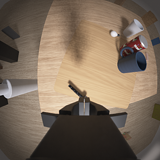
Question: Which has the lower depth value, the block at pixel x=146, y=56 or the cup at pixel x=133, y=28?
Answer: cup

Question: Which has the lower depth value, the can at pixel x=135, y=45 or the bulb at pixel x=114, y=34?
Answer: can

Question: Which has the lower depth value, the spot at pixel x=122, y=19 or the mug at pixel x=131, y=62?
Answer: mug at pixel x=131, y=62

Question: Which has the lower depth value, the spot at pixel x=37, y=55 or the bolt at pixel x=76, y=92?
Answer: bolt at pixel x=76, y=92

